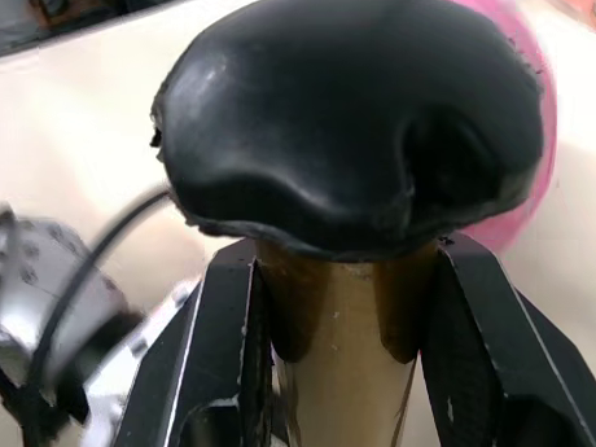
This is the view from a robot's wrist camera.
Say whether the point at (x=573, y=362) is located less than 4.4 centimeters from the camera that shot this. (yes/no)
No.

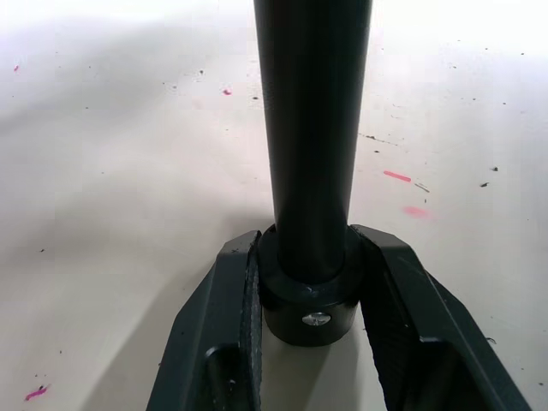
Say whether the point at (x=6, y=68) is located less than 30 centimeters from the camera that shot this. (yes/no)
Yes.

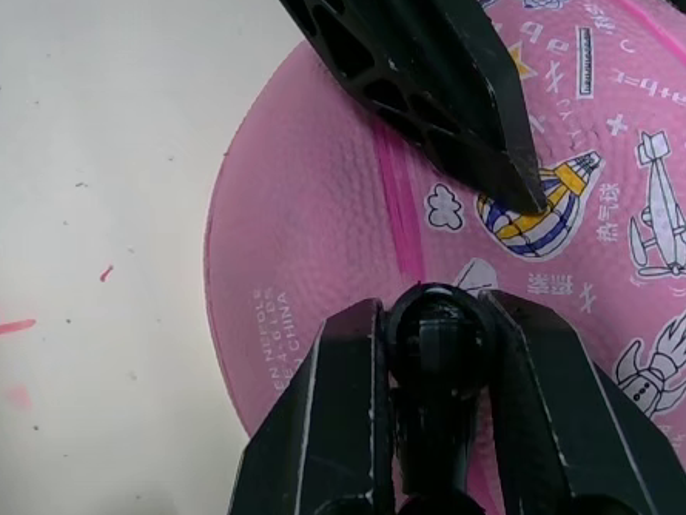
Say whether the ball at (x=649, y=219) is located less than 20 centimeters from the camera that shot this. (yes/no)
Yes.

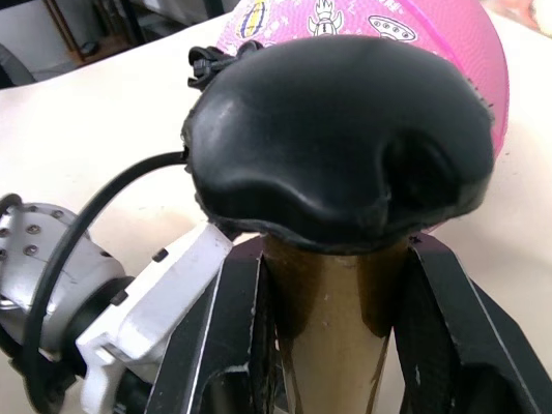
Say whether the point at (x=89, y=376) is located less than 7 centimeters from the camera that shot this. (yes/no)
No.

